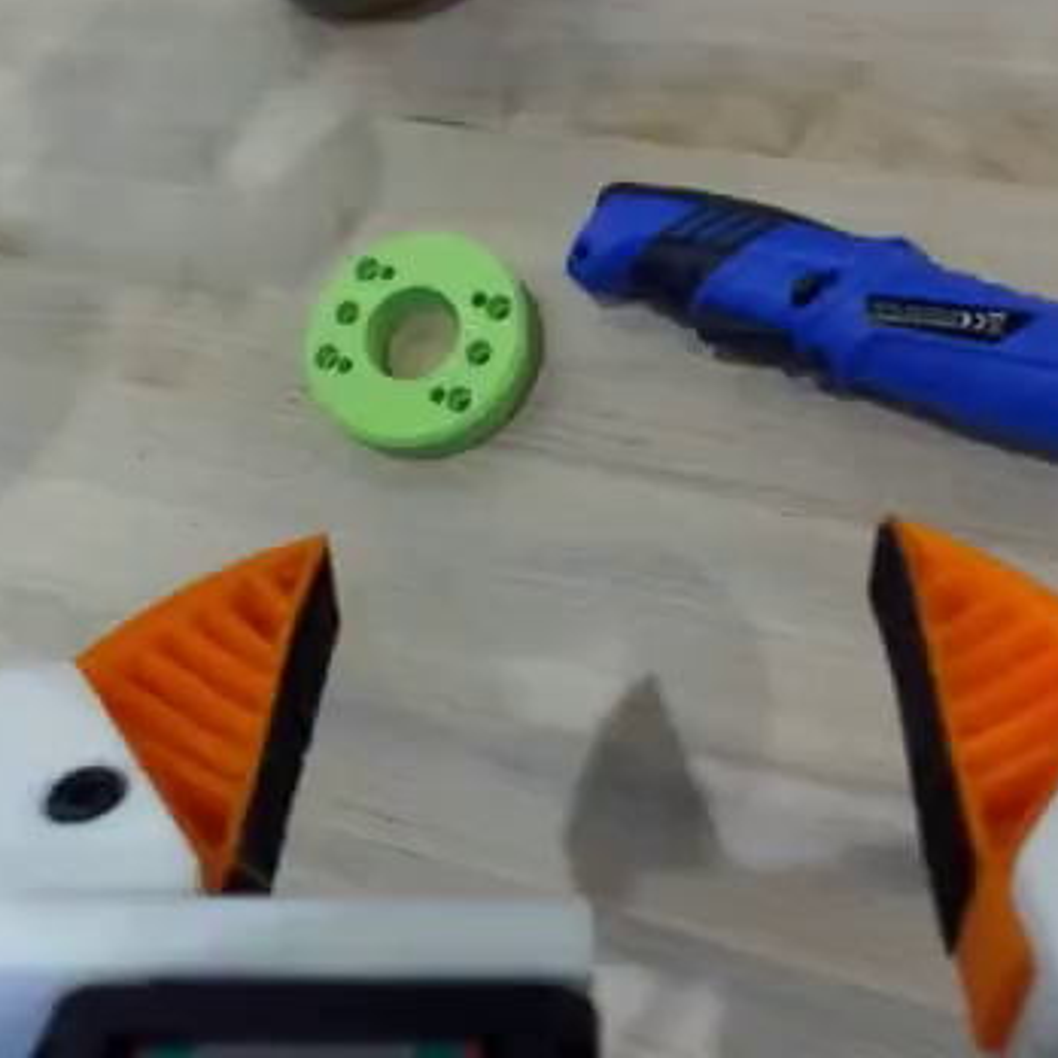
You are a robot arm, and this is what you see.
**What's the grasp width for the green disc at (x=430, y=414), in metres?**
Around 0.084 metres, I'd say.

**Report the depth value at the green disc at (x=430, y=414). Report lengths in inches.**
Roughly 16.0 inches from the viewpoint.

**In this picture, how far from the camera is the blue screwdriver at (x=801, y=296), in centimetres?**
Looks like 37.1 centimetres.

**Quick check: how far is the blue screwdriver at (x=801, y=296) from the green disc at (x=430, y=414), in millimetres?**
About 139 millimetres, straight-line.

